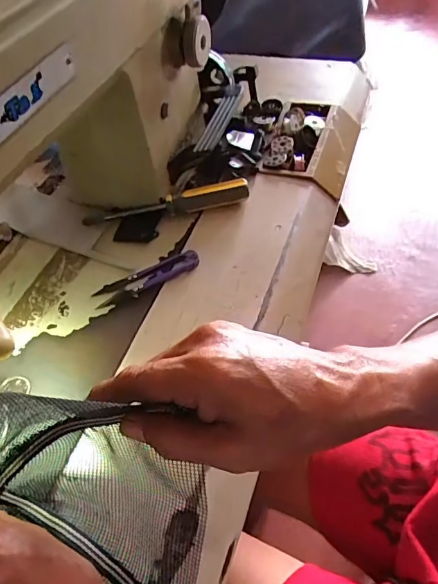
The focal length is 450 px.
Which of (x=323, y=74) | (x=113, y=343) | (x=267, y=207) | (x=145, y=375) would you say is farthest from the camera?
(x=323, y=74)

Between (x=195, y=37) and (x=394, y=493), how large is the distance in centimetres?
46.0

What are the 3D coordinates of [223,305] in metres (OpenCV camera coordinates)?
(0.004, 0.012, 0.391)

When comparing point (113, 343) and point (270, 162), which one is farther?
point (270, 162)

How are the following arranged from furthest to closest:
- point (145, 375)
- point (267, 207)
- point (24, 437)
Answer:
1. point (267, 207)
2. point (24, 437)
3. point (145, 375)

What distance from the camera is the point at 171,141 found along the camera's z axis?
44.6 centimetres

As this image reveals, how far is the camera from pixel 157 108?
0.420 m

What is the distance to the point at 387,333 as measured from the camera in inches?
49.50

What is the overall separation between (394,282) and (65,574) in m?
1.351

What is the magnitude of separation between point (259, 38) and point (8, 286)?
91.5cm

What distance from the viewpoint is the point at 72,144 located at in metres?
0.429

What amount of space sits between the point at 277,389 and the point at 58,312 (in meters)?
0.259

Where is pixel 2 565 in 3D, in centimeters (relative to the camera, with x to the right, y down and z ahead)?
(-9.6, 12.1, 18.8)

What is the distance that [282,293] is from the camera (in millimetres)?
400

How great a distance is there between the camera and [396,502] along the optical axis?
1.365ft

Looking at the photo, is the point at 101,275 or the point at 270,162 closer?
the point at 101,275

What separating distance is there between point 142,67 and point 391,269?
1205mm

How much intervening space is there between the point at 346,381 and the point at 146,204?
0.319m

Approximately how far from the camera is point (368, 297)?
1.370 meters

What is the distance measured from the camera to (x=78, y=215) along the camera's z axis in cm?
47.7

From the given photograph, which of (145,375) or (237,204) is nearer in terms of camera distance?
(145,375)

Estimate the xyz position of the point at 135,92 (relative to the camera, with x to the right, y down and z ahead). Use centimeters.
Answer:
(-7.0, -16.8, 38.4)

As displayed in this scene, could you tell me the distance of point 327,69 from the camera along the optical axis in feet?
2.059
